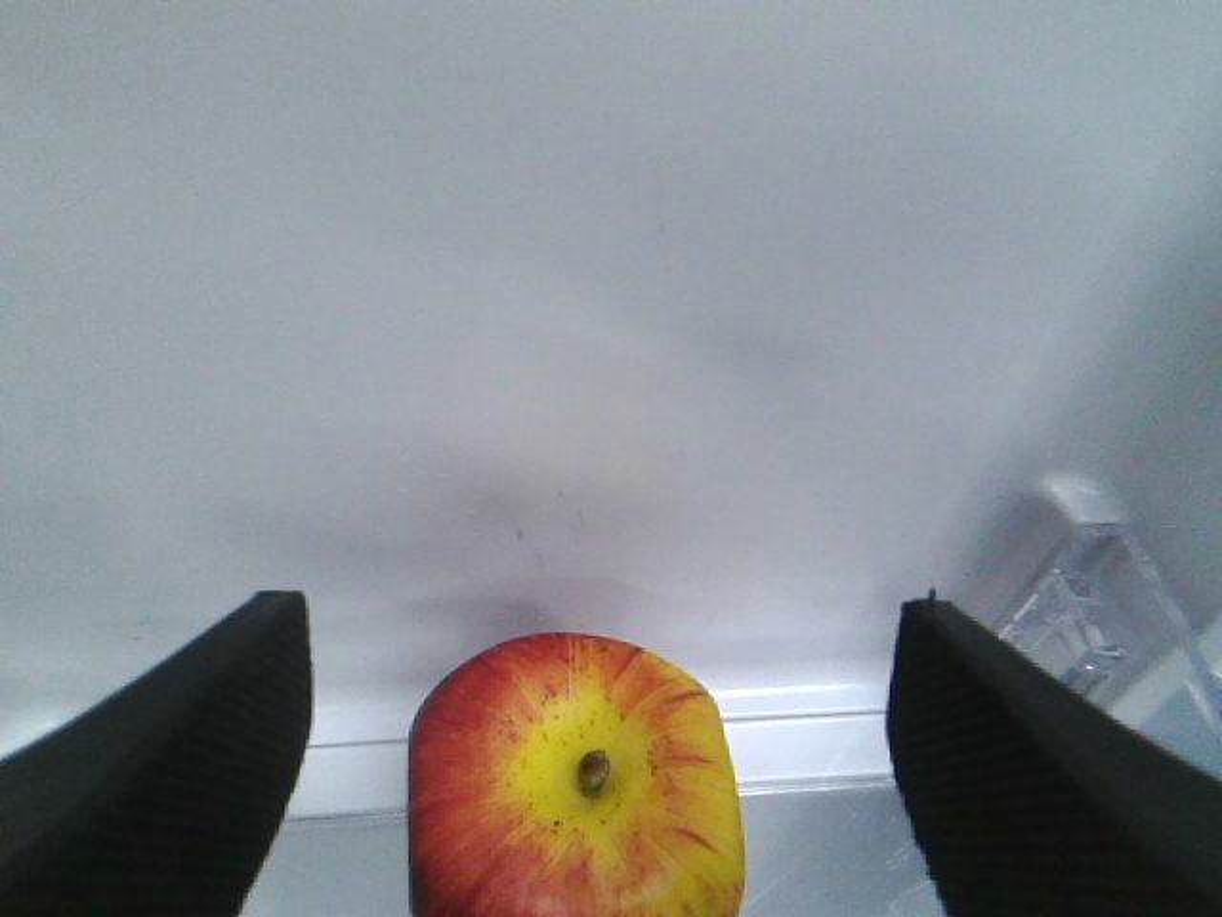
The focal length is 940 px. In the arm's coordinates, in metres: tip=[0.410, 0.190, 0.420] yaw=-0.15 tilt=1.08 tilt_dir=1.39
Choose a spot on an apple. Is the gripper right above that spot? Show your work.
Apple: pixel (575, 793)
Going straight down, the gripper lands at: (575, 840)
Error right in the picture ≈ 0.000 m
Error up in the picture ≈ 0.009 m
Picture right, in the arm's axes = (cos(yaw), sin(yaw)) = (cos(-0.15), sin(-0.15)) = (0.989, -0.149)
Picture up, in the arm's axes = (-sin(yaw), cos(yaw)) = (0.149, 0.989)
Move = error right · picture right + error up · picture up = 0.000 · (0.989, -0.149) + 0.009 · (0.149, 0.989) = (0.001, 0.009) m
Target = tip + move = (0.410, 0.190) + (0.001, 0.009) = (0.411, 0.199) m
Length of the move = √(0.001² + 0.009²) = 0.009 m
Lined up (within 0.02 m)? 0.009 < 0.02, so yes
